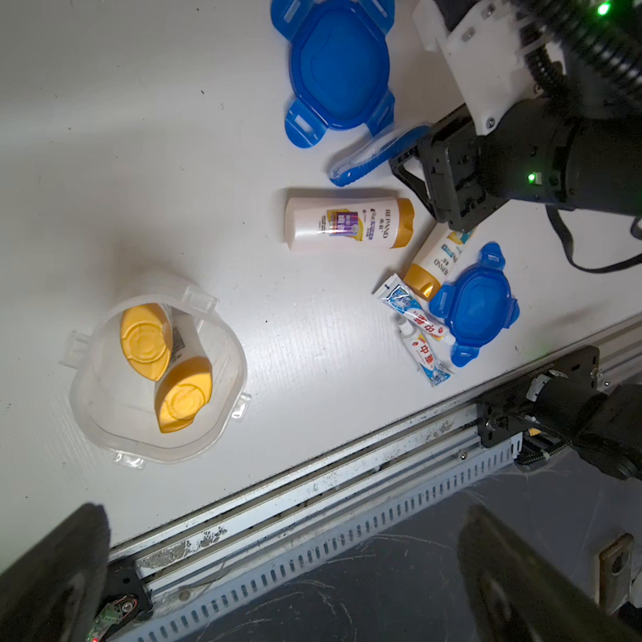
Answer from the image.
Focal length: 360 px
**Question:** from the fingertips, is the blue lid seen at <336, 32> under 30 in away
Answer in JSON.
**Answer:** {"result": true}

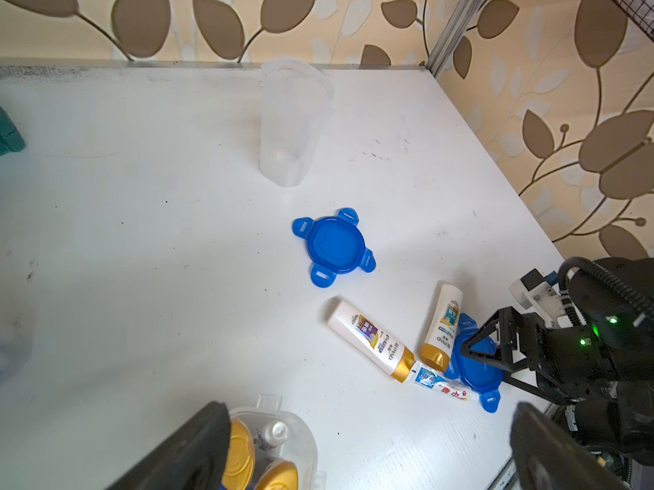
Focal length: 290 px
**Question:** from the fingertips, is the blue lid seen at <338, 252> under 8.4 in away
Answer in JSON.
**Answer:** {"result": false}

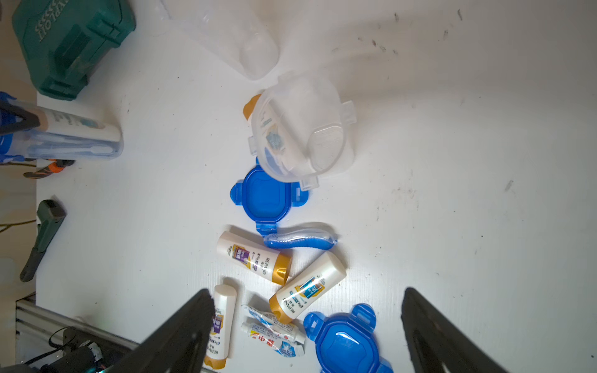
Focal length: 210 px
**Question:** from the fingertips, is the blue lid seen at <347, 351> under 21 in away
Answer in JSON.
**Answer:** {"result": true}

